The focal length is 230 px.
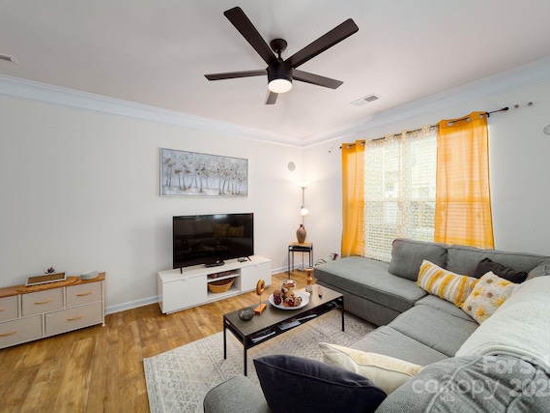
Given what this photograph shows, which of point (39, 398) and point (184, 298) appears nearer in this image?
point (39, 398)

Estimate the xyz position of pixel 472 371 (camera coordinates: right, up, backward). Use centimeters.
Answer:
(52, -44, -61)

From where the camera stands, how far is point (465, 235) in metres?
2.60

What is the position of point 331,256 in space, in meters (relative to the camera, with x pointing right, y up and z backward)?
(1.00, -0.90, -4.08)

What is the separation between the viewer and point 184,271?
3.07m

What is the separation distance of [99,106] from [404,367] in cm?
365

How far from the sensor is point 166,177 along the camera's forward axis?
10.3 feet

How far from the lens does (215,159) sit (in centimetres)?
352

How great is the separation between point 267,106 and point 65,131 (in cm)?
235

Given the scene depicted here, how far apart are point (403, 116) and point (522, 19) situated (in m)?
1.51

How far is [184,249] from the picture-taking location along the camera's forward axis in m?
3.02

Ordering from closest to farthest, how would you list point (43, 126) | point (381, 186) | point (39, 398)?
point (39, 398) → point (43, 126) → point (381, 186)

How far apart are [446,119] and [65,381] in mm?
4510

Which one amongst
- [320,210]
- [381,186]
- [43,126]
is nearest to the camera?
[43,126]

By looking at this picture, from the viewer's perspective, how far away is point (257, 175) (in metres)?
4.03

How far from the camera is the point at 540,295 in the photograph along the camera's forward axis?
1.05 metres

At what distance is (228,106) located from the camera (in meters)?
3.01

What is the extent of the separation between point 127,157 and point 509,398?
3554 mm

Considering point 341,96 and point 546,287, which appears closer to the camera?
point 546,287

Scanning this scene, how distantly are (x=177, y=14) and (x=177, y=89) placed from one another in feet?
3.47

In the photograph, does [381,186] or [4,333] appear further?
[381,186]

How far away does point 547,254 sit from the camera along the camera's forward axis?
7.17ft

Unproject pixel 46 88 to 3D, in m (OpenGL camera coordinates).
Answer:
(-2.45, 1.27, -2.44)
